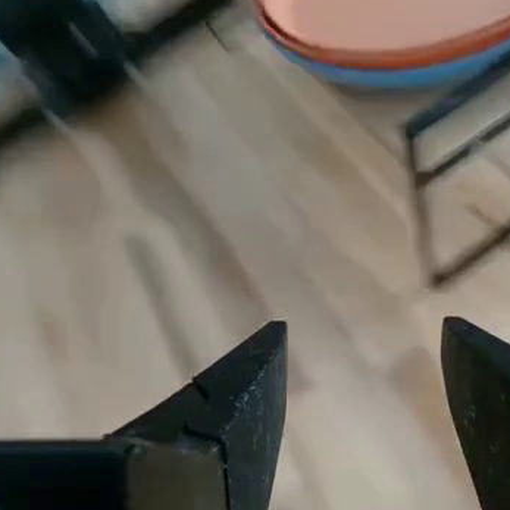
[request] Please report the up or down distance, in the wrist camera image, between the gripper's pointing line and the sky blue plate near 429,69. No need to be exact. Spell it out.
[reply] Up six centimetres.
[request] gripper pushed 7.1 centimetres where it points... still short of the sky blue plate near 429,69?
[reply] Yes.
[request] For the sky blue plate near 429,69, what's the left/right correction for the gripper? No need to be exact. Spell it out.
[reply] Right four centimetres.
